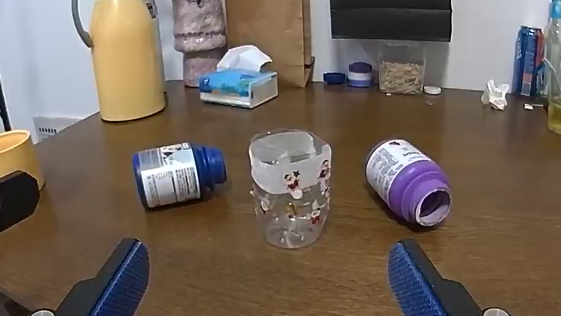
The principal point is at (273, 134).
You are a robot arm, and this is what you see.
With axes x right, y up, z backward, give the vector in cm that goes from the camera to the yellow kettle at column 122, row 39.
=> -27.2, 18.4, -65.3
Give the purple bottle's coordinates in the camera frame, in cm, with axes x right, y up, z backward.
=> 12.9, -4.0, -32.7
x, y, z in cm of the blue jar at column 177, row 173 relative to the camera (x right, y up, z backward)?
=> -9.4, -3.6, -38.3
